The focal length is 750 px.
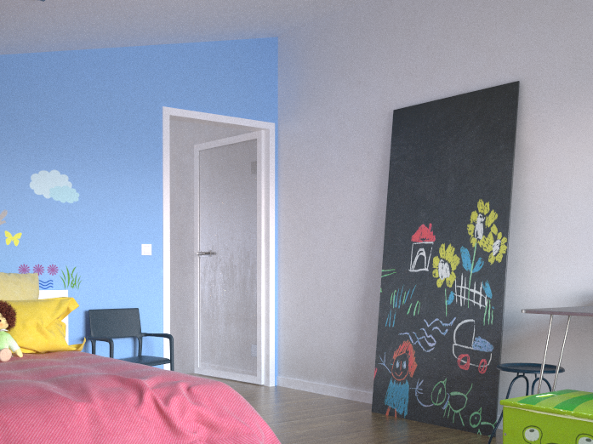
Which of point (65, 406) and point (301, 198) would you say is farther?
point (301, 198)

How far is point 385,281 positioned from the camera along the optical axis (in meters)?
5.00

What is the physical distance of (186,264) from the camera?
23.7ft

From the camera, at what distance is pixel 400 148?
5.08m

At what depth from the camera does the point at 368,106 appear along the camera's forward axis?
5.41 meters

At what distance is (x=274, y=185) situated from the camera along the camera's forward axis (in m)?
6.14

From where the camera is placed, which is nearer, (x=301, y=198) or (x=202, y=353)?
(x=301, y=198)

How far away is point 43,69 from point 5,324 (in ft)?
6.19

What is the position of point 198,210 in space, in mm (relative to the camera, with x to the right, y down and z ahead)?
(-879, -103, 6762)

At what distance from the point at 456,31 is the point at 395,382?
2.23 m

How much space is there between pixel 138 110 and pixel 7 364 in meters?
2.35

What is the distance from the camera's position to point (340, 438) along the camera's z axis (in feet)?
13.5

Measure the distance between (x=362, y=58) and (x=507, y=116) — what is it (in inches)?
54.2

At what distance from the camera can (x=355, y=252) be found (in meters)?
5.45

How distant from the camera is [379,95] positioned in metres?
5.34

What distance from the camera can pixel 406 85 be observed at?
203 inches

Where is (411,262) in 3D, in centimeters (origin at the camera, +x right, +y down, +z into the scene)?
(73, 26, 486)

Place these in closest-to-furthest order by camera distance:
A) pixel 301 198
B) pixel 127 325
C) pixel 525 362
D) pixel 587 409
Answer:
1. pixel 587 409
2. pixel 525 362
3. pixel 127 325
4. pixel 301 198

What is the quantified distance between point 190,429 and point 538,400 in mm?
1395

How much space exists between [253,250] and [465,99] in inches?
88.2

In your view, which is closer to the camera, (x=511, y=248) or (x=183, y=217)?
(x=511, y=248)

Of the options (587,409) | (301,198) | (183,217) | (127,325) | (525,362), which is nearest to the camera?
(587,409)

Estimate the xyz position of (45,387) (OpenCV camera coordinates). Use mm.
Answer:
(-1006, 661, 2924)
